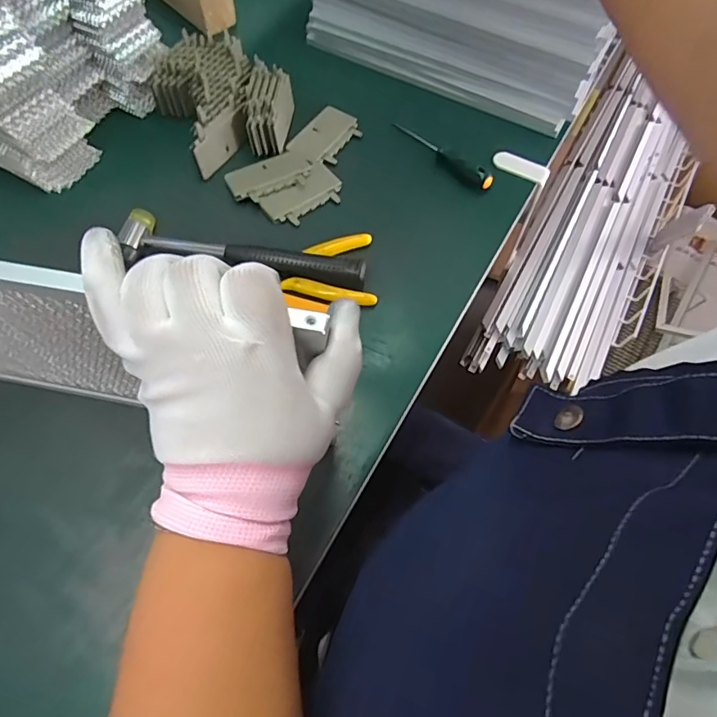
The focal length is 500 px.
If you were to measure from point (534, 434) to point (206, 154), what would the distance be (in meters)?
0.432

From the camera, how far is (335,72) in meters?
0.642

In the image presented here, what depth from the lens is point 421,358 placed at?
44.8 centimetres

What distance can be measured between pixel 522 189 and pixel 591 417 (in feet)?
1.257

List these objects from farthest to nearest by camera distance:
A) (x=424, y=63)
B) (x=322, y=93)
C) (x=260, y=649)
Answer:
1. (x=322, y=93)
2. (x=424, y=63)
3. (x=260, y=649)

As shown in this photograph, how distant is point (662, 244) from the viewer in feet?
2.324

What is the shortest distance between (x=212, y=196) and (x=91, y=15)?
19.5 centimetres

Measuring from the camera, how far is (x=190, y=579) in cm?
21.4

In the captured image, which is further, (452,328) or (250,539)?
(452,328)

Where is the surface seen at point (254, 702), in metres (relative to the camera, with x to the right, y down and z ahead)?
(-0.039, 0.129, 0.187)

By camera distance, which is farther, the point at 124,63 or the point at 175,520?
the point at 124,63

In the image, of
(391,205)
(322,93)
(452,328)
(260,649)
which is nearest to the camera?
(260,649)

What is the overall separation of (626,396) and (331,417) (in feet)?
0.428

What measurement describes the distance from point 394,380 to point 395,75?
40.2 cm

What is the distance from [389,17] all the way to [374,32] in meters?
0.027

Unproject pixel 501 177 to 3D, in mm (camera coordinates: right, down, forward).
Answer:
(155, -197, 539)

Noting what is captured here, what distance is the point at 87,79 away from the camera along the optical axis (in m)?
0.535

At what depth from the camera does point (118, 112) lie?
56.9 cm

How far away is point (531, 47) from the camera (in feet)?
1.671

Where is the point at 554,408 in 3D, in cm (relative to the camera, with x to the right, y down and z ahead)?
(9.4, 2.4, 23.9)

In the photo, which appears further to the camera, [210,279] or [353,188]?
[353,188]

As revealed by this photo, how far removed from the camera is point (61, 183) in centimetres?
51.5

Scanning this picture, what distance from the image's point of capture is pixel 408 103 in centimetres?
62.8
